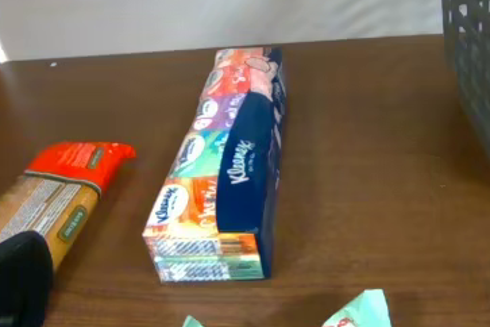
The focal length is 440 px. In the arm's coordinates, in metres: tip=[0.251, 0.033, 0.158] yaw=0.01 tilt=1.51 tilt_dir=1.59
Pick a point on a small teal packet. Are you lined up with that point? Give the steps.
Small teal packet: at (370, 320)
Spot straight below the gripper: below the picture
Gap right in the picture ≈ 0.030 m
Gap up in the picture ≈ 0.066 m
Picture right, in the arm's axes = (cos(yaw), sin(yaw)) = (cos(0.01), sin(0.01)) = (1.000, 0.010)
Picture up, in the arm's axes = (-sin(yaw), cos(yaw)) = (-0.010, 1.000)
Move = gap right × picture right + gap up × picture up = 0.030 × (1.000, 0.010) + 0.066 × (-0.010, 1.000) = (0.029, 0.066) m
New position = tip + move = (0.251, 0.033) + (0.029, 0.066) = (0.280, 0.099) m
Distance to move = √(0.029² + 0.066²) = 0.072 m
Lined up (within 0.02 m)? 0.072 ≥ 0.02, so no
